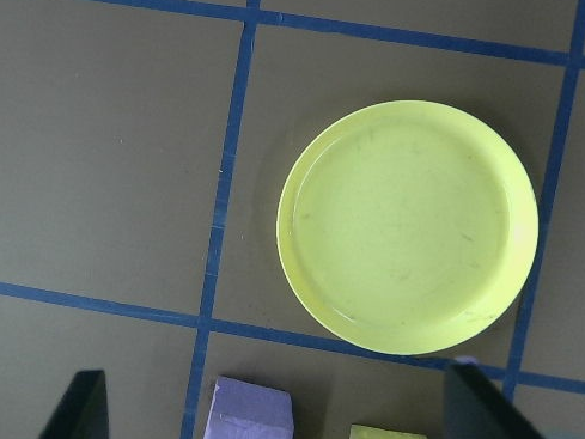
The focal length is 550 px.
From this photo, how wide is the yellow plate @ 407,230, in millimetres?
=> 184 millimetres
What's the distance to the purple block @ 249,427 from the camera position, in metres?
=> 0.376 metres
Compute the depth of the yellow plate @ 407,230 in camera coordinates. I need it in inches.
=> 16.2 inches
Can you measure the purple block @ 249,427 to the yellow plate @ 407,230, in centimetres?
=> 18.0 centimetres
